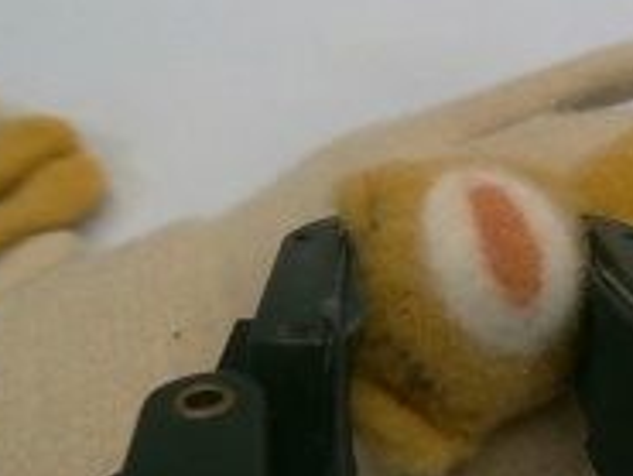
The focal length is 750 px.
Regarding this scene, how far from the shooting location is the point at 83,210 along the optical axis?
186 millimetres

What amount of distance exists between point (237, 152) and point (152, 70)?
0.044 meters

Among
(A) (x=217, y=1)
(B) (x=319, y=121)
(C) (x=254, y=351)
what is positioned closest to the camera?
(C) (x=254, y=351)

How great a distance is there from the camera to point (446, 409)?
86 mm

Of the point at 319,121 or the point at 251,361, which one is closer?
the point at 251,361

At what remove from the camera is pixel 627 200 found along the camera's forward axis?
3.92 inches

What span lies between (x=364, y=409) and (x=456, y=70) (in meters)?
0.139

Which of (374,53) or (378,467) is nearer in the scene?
(378,467)

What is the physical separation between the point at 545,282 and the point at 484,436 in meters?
0.021

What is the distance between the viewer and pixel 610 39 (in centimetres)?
20.3

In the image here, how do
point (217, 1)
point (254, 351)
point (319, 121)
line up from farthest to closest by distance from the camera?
1. point (217, 1)
2. point (319, 121)
3. point (254, 351)

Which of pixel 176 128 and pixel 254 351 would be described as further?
pixel 176 128

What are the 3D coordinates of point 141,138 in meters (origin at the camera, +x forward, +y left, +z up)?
(0.208, 0.046, 0.027)

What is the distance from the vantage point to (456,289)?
83 mm

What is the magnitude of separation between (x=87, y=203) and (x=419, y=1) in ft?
0.369

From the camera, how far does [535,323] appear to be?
8.3 cm

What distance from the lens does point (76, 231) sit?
0.632 ft

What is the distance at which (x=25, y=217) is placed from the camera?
182 mm

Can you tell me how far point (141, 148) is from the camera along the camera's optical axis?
205 mm

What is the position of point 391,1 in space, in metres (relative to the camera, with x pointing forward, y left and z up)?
(0.224, -0.023, 0.072)

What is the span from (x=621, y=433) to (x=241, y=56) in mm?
171

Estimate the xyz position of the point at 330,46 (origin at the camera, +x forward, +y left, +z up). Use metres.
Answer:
(0.217, -0.004, 0.056)

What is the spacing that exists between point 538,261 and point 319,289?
0.026 metres
